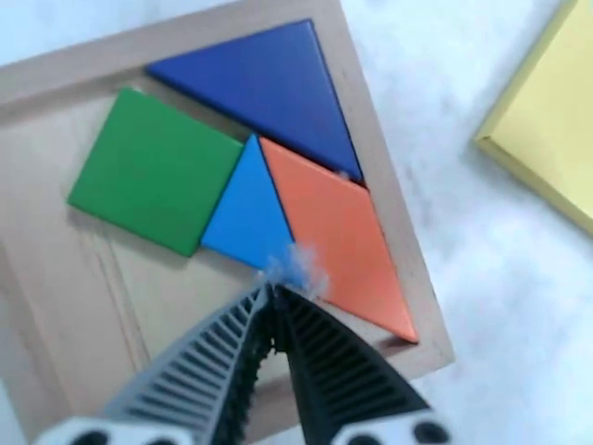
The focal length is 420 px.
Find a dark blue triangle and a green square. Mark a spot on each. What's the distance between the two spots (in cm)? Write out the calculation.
Dark blue triangle: pixel (270, 83), depth ≈ 10.9 cm
Green square: pixel (153, 167), depth ≈ 10.7 cm
Offset across the image ≈ 3.7 cm
Depth offset = 10.9 − 10.7 = 0.2 cm
Straight-line distance = √(offset across the image² + depth offset²) = √(3.7² + 0.2²) = 3.7 cm
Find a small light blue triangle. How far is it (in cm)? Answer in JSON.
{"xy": [246, 209], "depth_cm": 10.9}
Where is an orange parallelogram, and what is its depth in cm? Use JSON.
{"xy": [338, 241], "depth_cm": 11.3}
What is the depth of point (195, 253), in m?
0.11
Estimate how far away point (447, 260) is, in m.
0.12
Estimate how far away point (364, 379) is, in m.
0.09
